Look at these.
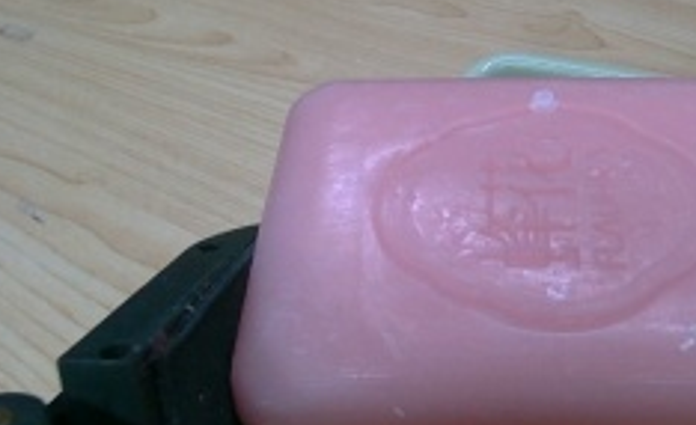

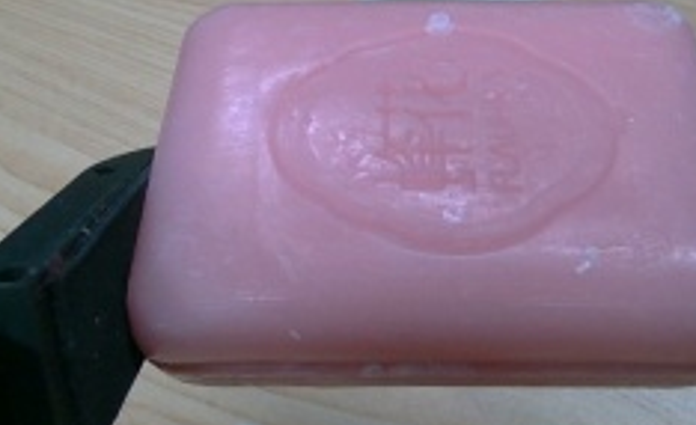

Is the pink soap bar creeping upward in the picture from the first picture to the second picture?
yes
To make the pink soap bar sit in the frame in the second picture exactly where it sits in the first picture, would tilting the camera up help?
yes
